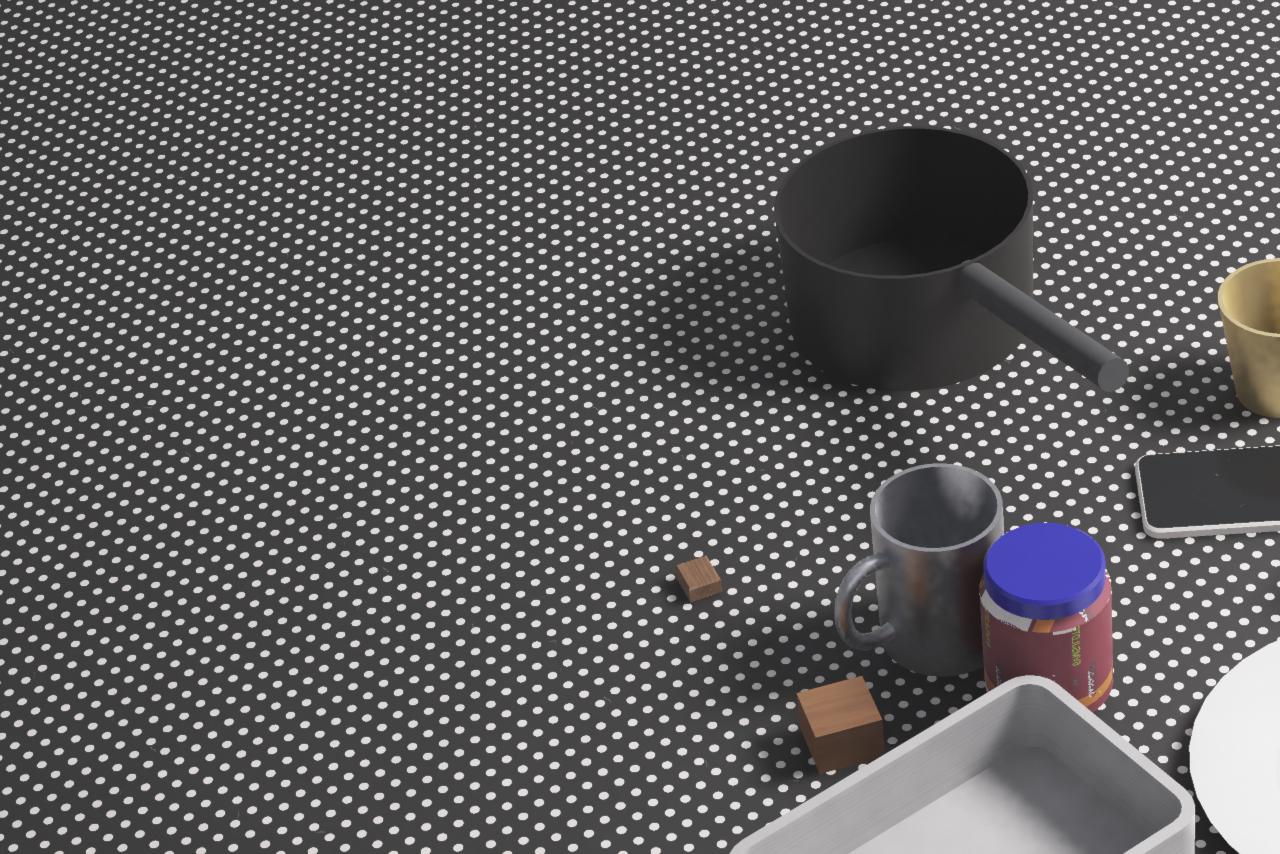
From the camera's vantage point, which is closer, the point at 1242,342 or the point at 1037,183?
the point at 1242,342

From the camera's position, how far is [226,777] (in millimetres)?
1781

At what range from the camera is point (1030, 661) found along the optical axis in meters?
1.698

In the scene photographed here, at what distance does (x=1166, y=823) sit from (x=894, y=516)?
256mm

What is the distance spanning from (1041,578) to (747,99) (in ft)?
2.235

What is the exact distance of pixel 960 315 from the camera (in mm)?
1946

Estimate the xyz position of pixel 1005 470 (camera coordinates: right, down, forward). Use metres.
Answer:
(0.231, 0.028, 1.910)

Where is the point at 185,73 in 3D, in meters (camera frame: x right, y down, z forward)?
(-0.359, -0.279, 2.384)

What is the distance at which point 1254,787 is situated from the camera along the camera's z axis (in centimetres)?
167.0

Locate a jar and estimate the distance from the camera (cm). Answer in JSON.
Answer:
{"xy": [1048, 611], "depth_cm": 167.5}

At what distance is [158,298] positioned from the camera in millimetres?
2157

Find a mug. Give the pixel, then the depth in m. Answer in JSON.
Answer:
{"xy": [927, 579], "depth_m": 1.728}

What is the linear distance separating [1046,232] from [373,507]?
0.512 meters

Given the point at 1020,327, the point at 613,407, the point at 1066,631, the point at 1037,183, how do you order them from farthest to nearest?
1. the point at 1037,183
2. the point at 613,407
3. the point at 1020,327
4. the point at 1066,631

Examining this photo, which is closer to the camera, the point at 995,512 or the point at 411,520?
the point at 995,512

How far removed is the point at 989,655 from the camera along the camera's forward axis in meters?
1.724

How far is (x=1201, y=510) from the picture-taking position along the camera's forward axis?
1848mm

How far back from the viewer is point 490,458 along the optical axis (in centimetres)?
197.8

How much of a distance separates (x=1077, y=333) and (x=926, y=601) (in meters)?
0.202
